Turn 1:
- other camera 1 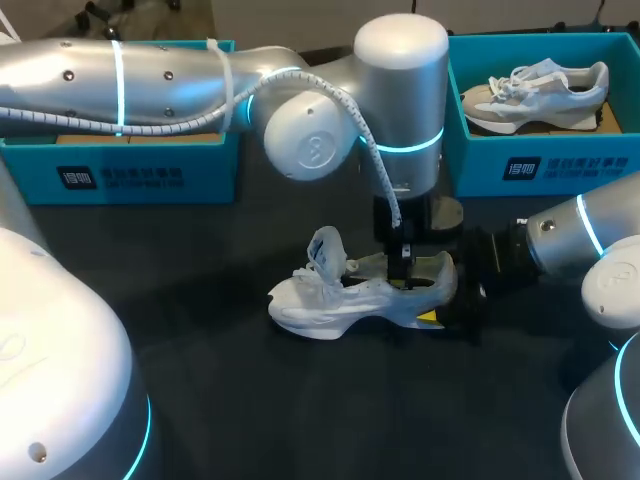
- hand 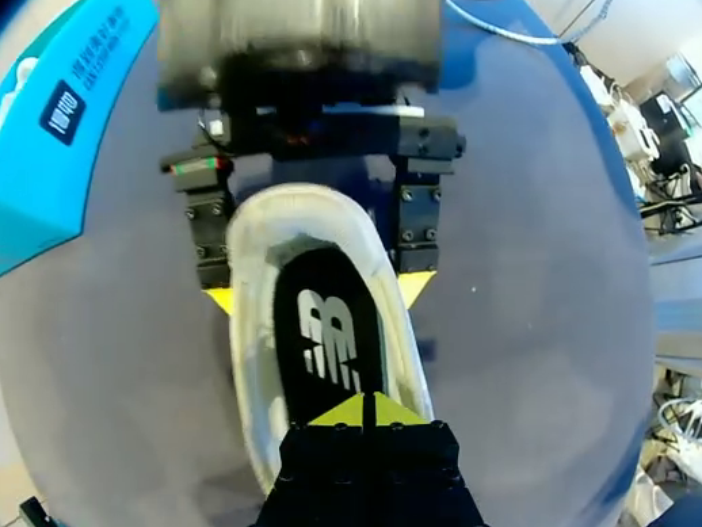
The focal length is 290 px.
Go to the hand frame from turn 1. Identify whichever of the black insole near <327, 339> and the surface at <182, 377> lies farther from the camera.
The surface at <182, 377>.

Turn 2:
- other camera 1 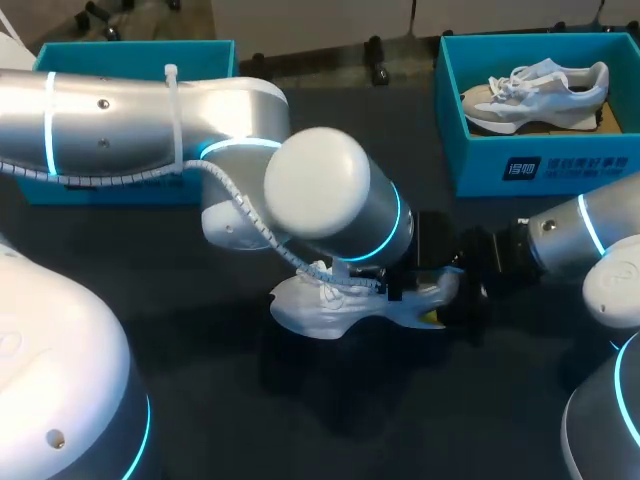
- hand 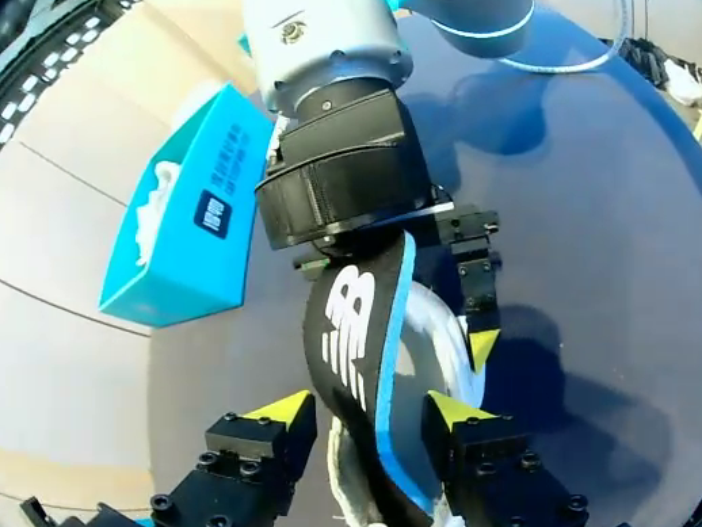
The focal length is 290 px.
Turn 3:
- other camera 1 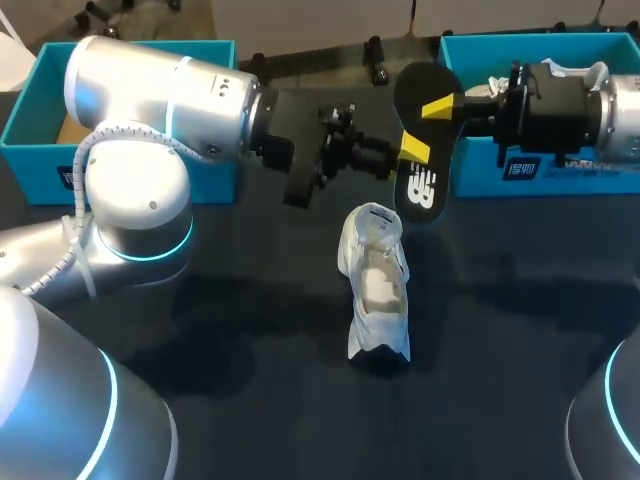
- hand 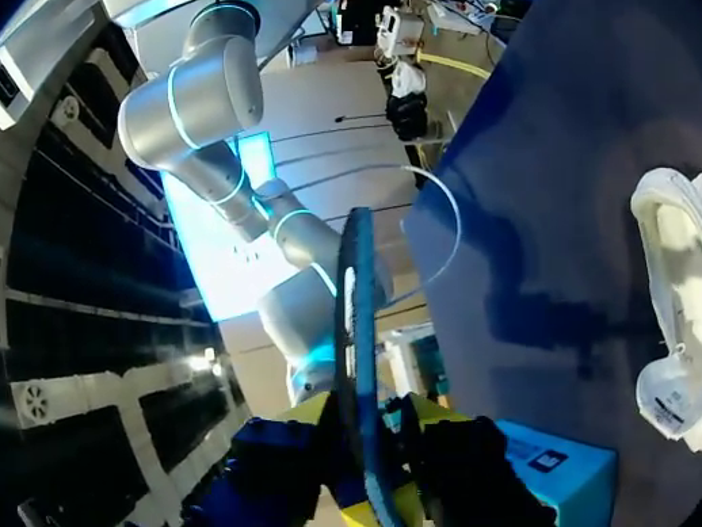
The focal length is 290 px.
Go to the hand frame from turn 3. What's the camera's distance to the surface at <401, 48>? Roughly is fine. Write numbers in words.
One hundred seventy-seven centimetres.

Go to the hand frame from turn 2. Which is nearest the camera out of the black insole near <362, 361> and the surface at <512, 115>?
The black insole near <362, 361>.

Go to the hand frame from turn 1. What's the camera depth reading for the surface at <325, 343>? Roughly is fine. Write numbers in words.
Fifteen centimetres.

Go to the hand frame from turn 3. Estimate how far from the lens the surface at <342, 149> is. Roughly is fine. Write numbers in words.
Two hundred twenty-seven centimetres.

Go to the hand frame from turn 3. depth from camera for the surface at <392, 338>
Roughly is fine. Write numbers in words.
One hundred eighty-three centimetres.

